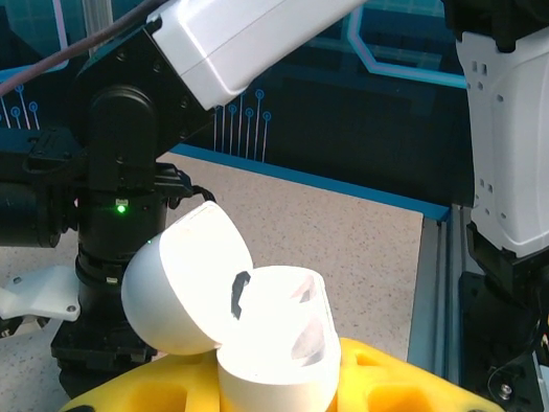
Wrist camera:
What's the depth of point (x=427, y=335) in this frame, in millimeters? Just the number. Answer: 460
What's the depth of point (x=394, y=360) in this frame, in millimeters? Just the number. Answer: 75
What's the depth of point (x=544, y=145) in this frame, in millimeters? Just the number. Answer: 304
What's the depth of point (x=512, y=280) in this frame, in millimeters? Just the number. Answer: 366
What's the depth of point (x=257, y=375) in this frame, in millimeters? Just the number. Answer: 61
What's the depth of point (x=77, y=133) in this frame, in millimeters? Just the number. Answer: 213
